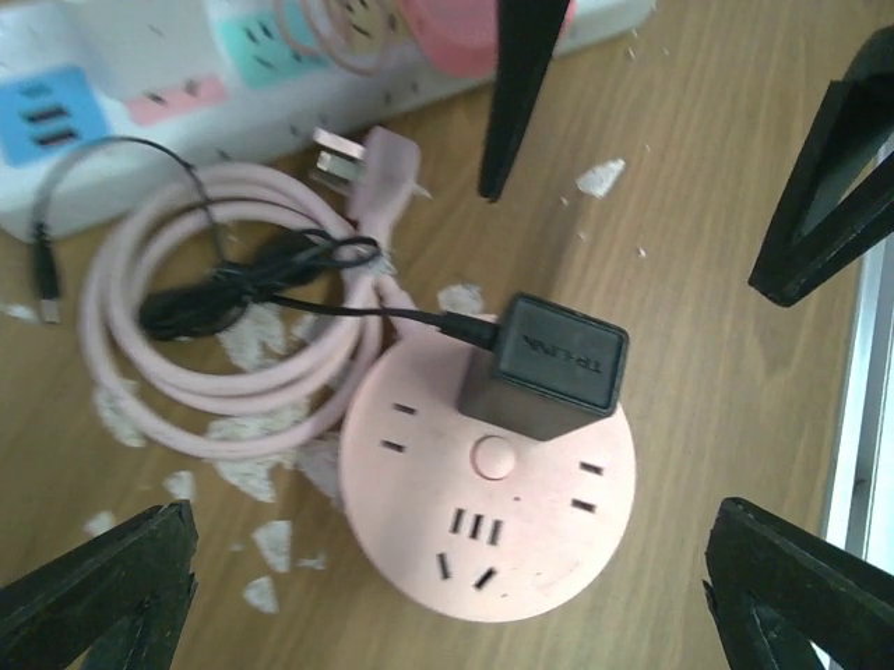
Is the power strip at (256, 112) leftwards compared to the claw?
Yep.
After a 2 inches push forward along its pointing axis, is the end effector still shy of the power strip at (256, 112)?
Yep.
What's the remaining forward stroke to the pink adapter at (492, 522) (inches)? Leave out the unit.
2.4
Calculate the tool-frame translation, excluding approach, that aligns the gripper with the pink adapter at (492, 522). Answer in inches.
right 0.6, then down 2.2
